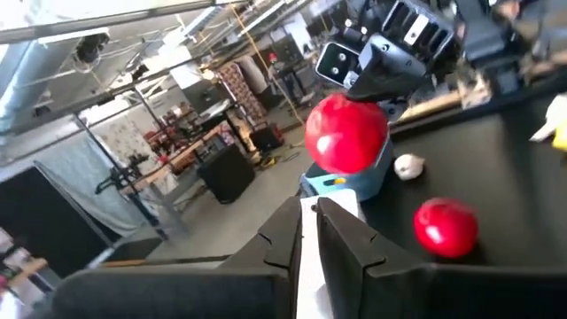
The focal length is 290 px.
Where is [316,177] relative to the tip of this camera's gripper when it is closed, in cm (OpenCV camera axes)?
(5.0, 1.1, 44.0)

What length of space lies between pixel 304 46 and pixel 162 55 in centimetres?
245.6

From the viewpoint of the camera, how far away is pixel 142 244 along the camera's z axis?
3934 mm

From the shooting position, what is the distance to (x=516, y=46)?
0.510 metres

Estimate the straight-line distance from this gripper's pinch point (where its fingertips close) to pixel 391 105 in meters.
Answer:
0.184

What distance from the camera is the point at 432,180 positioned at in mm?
480

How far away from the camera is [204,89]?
4.122m

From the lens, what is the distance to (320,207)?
0.311ft

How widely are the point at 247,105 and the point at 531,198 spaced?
15.680 ft

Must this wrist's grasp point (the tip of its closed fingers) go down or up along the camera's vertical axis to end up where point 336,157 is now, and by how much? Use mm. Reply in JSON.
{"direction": "up", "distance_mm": 23}

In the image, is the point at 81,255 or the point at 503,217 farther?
the point at 81,255

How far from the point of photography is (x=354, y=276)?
0.211 feet

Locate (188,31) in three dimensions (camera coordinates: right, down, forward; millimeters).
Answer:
(-1633, -2194, 4800)

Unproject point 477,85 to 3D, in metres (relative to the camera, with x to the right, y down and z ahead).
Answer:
(0.438, -0.174, 0.649)

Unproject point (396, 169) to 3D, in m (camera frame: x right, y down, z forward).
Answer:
(0.201, 0.014, 0.518)

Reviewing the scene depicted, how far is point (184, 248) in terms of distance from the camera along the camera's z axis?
3.095m

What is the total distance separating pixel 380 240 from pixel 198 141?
380.9 cm

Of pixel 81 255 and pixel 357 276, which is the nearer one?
pixel 357 276

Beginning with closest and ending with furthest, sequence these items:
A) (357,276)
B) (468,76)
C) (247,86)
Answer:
(357,276) → (468,76) → (247,86)

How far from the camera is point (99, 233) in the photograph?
4.010 metres

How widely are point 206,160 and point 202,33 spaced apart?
2.554 meters

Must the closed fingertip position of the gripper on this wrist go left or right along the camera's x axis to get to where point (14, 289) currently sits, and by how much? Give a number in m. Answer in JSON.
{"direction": "left", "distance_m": 1.996}

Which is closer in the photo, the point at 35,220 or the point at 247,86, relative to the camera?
the point at 35,220

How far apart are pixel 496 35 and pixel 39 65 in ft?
14.802

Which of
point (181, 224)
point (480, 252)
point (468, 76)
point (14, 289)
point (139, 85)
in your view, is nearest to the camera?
point (480, 252)

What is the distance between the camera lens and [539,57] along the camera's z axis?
0.558m

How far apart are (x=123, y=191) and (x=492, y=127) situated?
3.837 m
